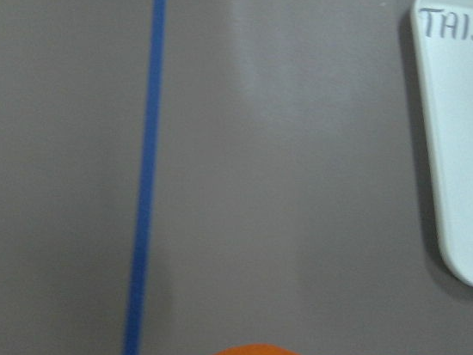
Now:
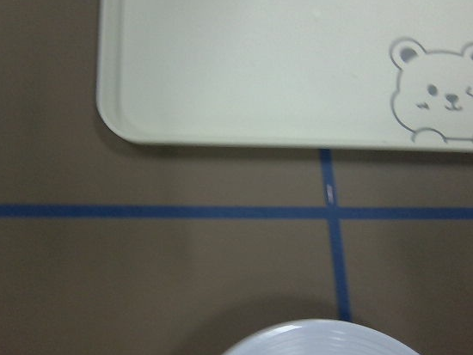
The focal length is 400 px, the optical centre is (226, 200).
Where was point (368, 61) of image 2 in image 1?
out of view
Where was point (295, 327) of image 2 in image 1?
out of view
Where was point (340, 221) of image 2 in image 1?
out of view
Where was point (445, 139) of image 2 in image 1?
out of view
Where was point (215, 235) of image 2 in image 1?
out of view
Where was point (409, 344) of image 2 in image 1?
out of view
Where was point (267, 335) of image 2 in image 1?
out of view
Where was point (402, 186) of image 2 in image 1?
out of view
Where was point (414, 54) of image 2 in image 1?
out of view
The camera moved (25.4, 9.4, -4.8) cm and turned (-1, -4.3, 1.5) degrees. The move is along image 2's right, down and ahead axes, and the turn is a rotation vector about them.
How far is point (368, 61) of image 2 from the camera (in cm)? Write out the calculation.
Same point in image 1: out of view, so can't triangulate
Depth ≈ 36.6 cm
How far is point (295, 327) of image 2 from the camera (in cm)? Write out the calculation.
Same point in image 1: out of view, so can't triangulate
Depth ≈ 26.9 cm
